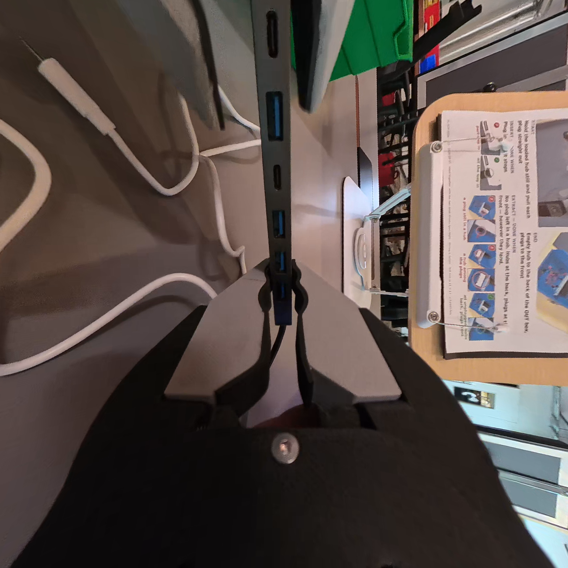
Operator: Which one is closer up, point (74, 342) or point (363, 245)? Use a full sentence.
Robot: Checking point (74, 342) against point (363, 245), the one with less depth is point (74, 342).
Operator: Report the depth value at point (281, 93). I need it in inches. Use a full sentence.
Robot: By my estimate, point (281, 93) is 2.8 inches from the camera.
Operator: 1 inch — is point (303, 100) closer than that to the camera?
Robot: No.
